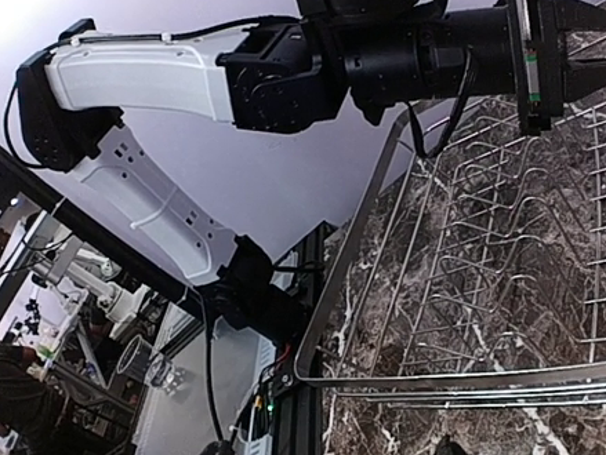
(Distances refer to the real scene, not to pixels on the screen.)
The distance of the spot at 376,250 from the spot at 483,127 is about 0.208m.
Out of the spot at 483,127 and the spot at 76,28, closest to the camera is the spot at 76,28.
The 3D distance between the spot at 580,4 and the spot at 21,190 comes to 0.841m.
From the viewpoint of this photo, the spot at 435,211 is 0.535m away.
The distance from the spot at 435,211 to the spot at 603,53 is 0.279m.
